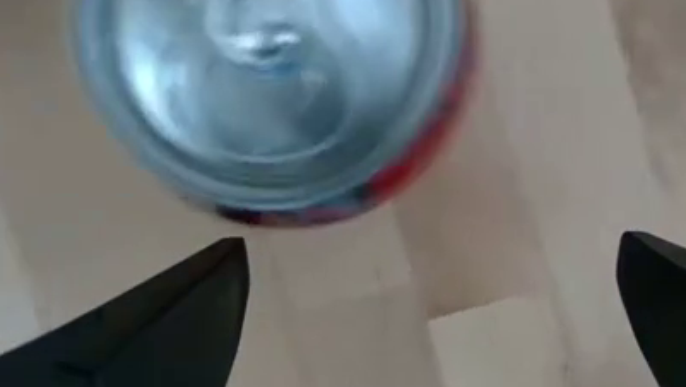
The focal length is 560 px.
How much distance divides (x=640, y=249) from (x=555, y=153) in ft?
0.333

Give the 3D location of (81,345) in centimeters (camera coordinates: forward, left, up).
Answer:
(6.7, 3.0, -1.7)

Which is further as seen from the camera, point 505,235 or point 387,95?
point 505,235

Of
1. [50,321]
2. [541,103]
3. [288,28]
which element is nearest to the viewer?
[288,28]

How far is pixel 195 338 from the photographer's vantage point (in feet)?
0.279

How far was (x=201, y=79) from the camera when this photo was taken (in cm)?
8.2

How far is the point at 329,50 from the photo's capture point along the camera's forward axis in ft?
0.261

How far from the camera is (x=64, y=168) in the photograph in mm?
212

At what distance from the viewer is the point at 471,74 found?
0.195m

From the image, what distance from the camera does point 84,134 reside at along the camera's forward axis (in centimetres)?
21.0

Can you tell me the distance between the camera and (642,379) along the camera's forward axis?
199 mm

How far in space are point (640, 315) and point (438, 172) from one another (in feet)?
0.356

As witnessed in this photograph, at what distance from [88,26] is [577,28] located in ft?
0.539

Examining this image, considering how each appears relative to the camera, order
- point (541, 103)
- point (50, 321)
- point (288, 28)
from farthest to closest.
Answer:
1. point (50, 321)
2. point (541, 103)
3. point (288, 28)

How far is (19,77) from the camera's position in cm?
21.1

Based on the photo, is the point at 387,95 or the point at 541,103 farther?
the point at 541,103

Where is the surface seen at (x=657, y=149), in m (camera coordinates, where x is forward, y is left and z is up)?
(0.191, -0.112, 0.016)

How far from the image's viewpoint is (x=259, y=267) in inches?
8.23

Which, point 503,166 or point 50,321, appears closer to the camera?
point 503,166

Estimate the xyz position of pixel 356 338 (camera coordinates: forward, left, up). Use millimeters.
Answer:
(208, -5, -53)

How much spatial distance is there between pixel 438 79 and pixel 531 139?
0.419ft

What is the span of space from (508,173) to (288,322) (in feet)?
0.320
